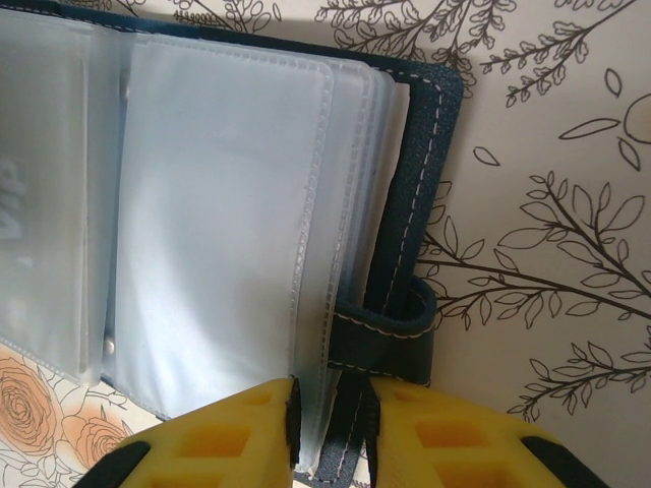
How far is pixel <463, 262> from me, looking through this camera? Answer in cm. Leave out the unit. 8.3
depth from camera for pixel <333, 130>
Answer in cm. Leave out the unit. 7.4
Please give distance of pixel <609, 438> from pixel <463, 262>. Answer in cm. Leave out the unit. 4.6
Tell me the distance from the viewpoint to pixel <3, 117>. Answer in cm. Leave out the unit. 10.3
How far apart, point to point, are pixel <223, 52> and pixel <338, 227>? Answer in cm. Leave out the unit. 4.2
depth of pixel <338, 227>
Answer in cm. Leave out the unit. 7.7
